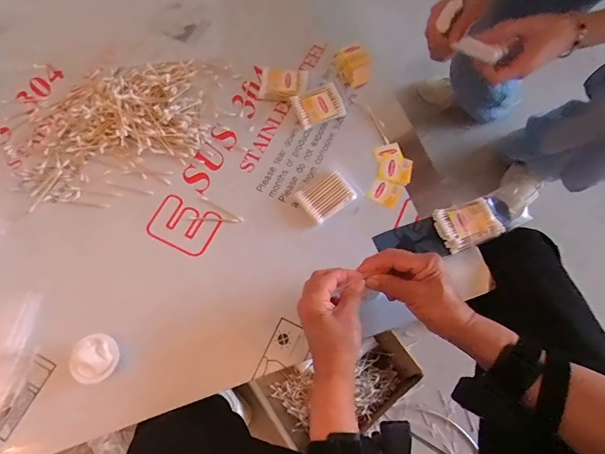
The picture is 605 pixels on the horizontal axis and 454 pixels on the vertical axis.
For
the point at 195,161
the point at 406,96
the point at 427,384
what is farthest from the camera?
the point at 406,96

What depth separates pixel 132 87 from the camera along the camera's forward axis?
57.0cm

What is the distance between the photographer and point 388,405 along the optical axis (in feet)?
2.670

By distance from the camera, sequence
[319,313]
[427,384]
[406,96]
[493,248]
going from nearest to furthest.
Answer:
[319,313] → [493,248] → [427,384] → [406,96]

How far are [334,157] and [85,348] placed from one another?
16.33 inches

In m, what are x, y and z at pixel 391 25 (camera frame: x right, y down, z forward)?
(0.273, -0.619, 1.141)

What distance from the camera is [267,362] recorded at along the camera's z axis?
1.518ft

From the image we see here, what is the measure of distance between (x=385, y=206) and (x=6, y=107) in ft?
1.993

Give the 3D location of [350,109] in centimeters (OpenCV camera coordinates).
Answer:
(7.5, -18.6, 58.8)

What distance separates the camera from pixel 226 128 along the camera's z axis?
57.9cm

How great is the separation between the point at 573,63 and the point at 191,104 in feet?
2.176

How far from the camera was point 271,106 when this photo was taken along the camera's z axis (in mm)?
594

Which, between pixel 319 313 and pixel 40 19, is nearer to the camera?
pixel 319 313

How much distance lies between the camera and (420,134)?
1396 mm

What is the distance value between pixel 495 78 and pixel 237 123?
15.28 inches

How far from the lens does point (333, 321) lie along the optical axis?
38.0 centimetres

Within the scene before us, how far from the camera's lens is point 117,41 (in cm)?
62.6

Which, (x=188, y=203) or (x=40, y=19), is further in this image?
(x=40, y=19)

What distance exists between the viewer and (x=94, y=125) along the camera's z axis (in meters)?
0.556

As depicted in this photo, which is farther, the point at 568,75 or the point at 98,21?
the point at 568,75

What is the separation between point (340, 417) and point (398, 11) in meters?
1.127

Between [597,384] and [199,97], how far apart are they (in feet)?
2.008

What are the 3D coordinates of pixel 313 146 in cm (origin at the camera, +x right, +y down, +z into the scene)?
(1.7, -12.3, 56.8)
